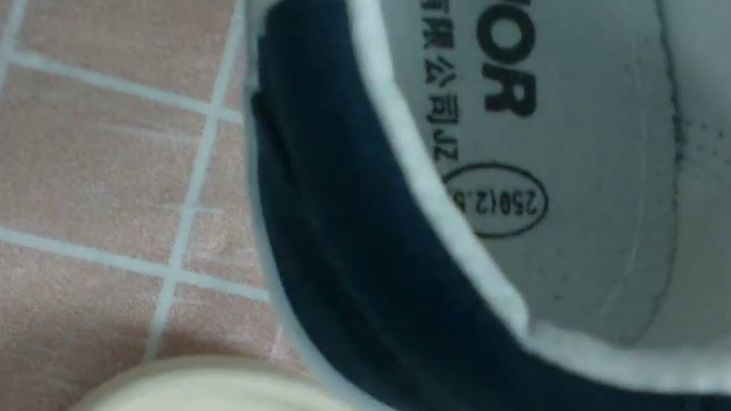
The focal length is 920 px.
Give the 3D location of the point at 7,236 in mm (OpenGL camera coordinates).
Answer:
(-82, -7, -217)

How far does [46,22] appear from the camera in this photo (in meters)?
0.227

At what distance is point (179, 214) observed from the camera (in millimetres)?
222

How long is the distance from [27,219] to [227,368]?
0.061 metres

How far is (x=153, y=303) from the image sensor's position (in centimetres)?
21.7

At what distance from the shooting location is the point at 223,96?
23.0 centimetres

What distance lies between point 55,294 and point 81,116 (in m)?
0.043

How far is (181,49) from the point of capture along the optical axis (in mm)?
231

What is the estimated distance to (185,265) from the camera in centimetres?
22.0

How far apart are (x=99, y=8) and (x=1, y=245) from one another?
62 millimetres

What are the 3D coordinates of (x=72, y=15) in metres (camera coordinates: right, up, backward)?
(-0.071, 0.046, -0.228)

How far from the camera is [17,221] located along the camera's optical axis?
21.8cm

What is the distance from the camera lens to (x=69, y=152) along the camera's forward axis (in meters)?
0.223

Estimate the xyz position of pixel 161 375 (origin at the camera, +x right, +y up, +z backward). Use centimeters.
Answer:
(-4.3, -3.6, -19.6)

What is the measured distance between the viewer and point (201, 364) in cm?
19.9
